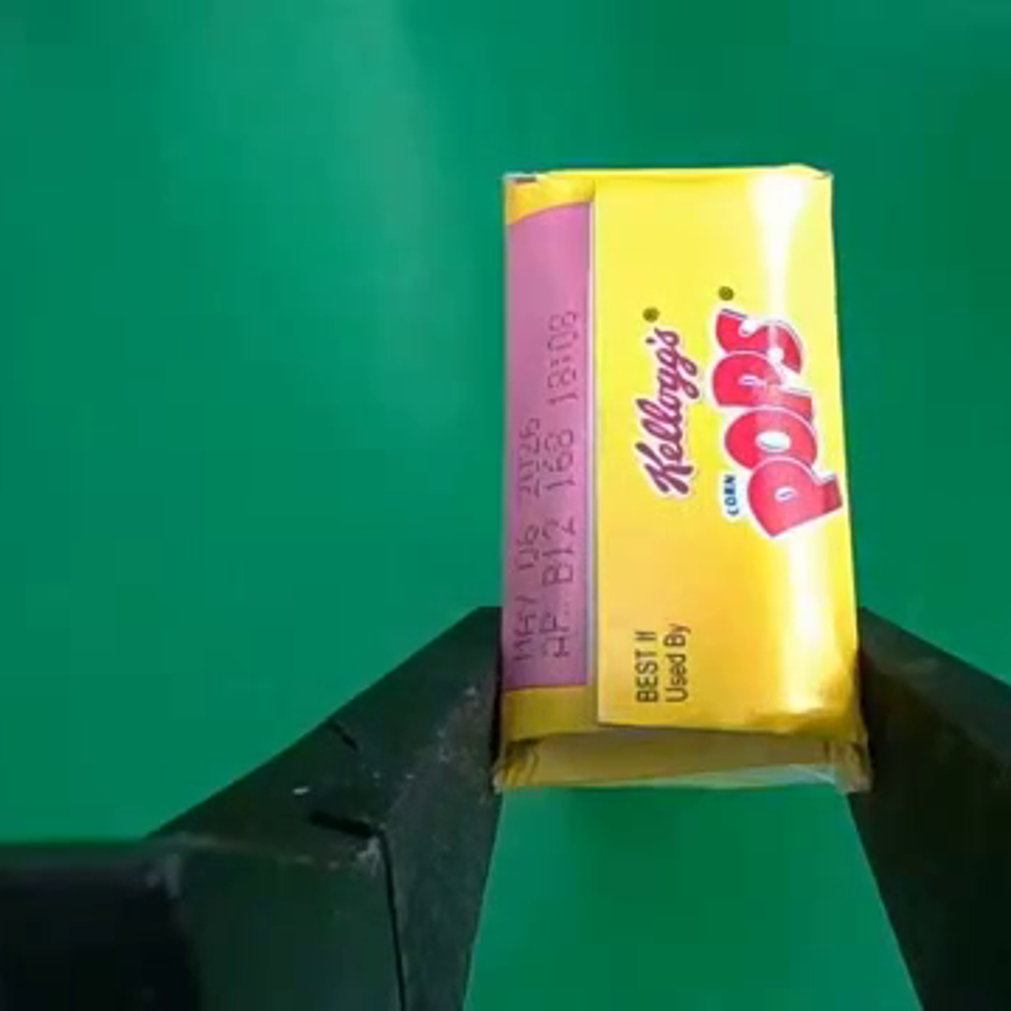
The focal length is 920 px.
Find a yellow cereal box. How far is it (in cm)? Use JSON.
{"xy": [681, 619], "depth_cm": 9.1}
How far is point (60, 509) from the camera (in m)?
0.25
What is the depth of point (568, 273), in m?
0.11
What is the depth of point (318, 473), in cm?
25.8
